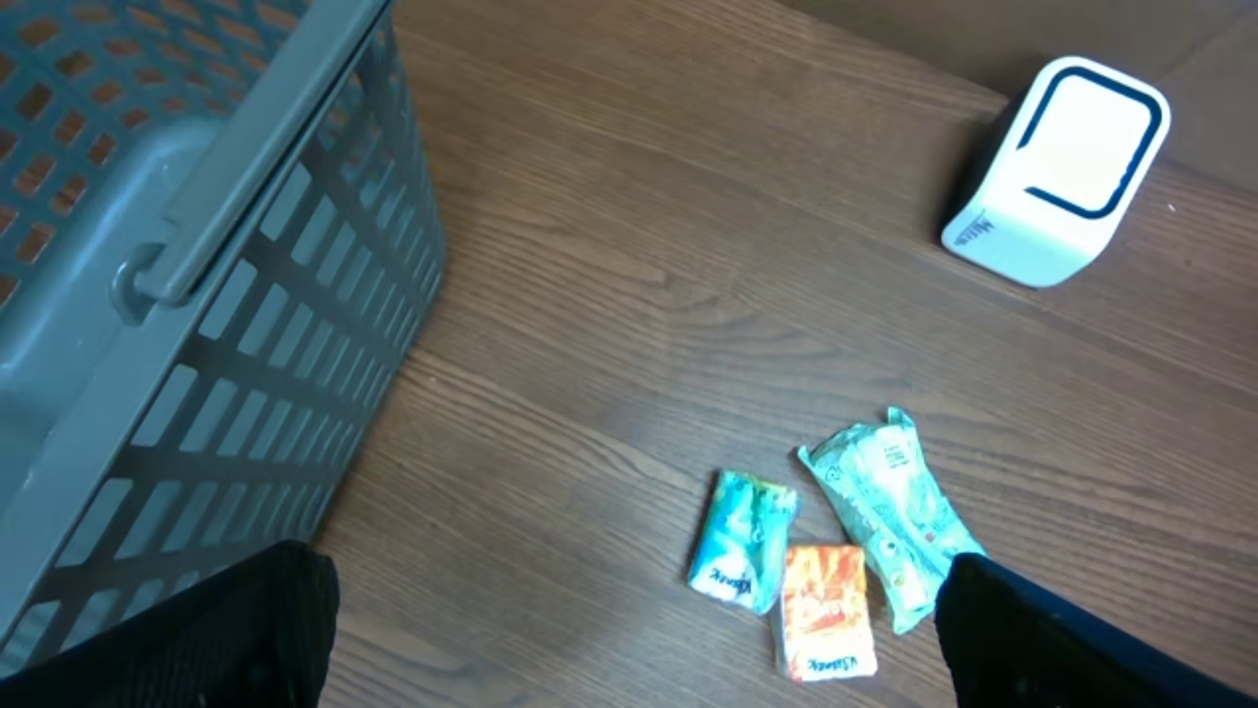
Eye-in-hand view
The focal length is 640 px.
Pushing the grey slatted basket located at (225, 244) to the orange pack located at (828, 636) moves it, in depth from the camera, farther
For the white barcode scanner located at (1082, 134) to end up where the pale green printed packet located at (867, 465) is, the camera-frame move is 0.141 m left, 0.212 m down and 0.003 m back.
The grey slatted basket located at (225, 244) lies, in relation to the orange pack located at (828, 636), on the left side of it in the image.
